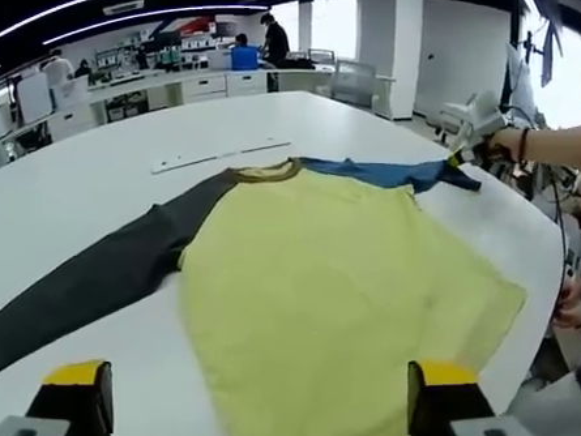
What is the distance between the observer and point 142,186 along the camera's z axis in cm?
41.0

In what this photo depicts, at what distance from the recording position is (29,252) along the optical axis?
25.9cm

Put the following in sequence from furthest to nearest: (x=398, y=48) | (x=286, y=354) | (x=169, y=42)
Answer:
(x=169, y=42)
(x=398, y=48)
(x=286, y=354)

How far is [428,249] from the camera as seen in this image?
309 millimetres

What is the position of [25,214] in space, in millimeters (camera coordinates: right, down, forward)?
(-491, -25, 338)

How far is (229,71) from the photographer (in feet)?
7.68

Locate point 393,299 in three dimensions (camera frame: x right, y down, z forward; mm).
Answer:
(101, 75, 245)

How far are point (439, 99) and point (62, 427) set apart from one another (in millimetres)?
5543

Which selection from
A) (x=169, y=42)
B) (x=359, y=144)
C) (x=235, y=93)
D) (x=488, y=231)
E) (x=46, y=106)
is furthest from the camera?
(x=169, y=42)

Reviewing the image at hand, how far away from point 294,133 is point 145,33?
6595 mm

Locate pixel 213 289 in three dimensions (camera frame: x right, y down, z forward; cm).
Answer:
(-7.0, 6.5, 24.1)

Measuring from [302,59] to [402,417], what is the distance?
3.05 m

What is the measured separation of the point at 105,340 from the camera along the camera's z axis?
184 mm

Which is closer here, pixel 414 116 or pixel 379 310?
pixel 379 310

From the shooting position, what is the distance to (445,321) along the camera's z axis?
8.83 inches

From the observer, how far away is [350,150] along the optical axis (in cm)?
56.7

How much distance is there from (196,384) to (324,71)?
301.2 centimetres

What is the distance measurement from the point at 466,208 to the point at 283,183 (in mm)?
322

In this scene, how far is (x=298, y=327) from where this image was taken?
0.21m

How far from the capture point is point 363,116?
856 millimetres

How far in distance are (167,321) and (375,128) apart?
2.392ft

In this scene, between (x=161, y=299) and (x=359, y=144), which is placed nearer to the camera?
(x=161, y=299)

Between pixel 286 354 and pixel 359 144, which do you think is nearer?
pixel 286 354
